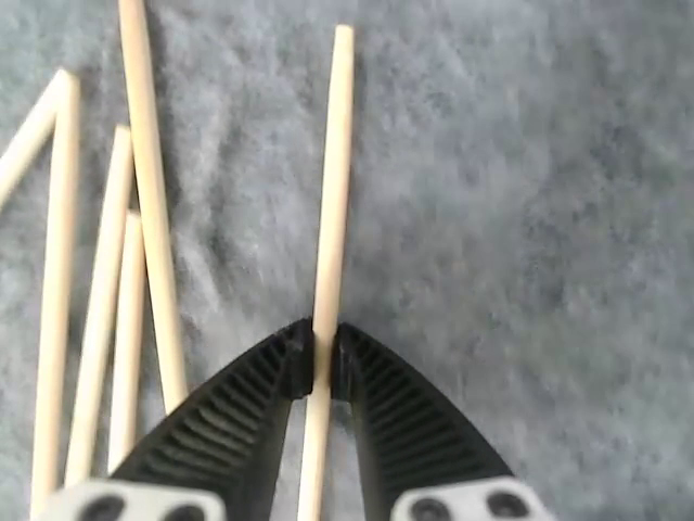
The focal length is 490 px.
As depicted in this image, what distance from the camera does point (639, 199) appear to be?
4.36 inches

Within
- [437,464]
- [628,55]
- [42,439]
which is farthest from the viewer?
[42,439]

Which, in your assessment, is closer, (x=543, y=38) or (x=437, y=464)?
(x=437, y=464)

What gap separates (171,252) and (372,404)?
0.209 feet

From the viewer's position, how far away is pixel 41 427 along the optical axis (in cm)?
13.1

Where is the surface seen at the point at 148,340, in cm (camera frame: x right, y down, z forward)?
(-5.4, 2.0, 12.7)

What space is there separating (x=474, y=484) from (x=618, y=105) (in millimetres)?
85

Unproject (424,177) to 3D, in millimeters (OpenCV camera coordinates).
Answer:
(16, -20, 114)

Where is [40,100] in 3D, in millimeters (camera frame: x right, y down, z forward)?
(-77, -39, 120)

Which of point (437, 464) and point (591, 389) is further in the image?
point (591, 389)

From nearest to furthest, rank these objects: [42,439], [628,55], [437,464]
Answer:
[437,464], [628,55], [42,439]

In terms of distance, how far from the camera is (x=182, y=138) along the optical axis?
11.8cm

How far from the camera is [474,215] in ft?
0.38

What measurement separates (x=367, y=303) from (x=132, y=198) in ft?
0.21

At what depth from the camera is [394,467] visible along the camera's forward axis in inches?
3.29

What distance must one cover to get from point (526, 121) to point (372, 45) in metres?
0.04

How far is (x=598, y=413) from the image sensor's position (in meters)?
0.12

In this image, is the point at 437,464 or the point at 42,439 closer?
the point at 437,464

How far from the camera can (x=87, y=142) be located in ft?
0.40

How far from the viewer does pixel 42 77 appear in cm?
12.0

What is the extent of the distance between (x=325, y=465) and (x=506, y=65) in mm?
107

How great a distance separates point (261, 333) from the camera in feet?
0.41
